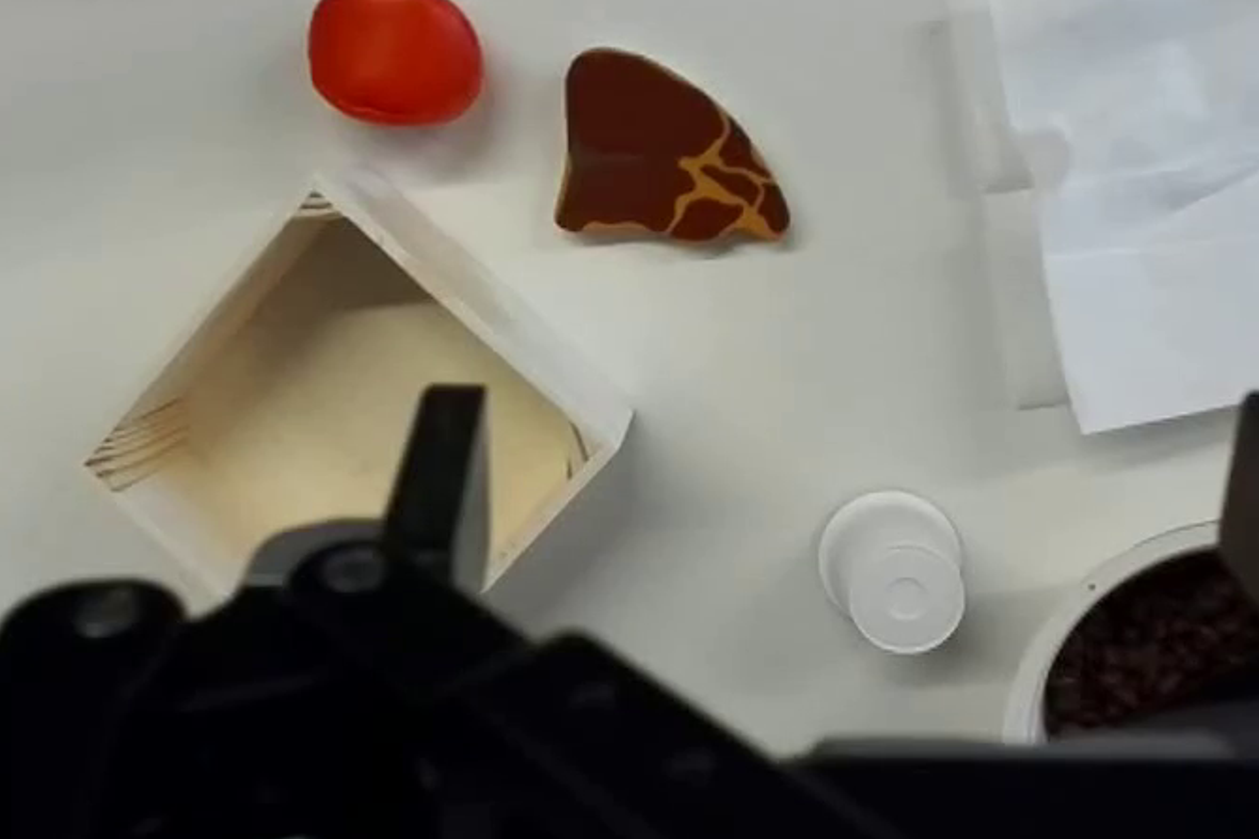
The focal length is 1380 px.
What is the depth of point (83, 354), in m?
0.525
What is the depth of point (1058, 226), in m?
0.475
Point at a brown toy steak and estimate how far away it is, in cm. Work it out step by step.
Pixel: (670, 175)
Endpoints: (567, 139), (758, 154)
Span in pixels = sqrt((758 - 567)**2 + (154 - 139)**2) = 192 px
Actual span ~ 6.6 cm
Distance = focal length * actual span / span in pixels = 1380 * 6.6 / 192 = 47.4 cm
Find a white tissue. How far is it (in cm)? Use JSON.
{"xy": [1148, 47], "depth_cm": 46.4}
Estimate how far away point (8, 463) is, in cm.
53.5
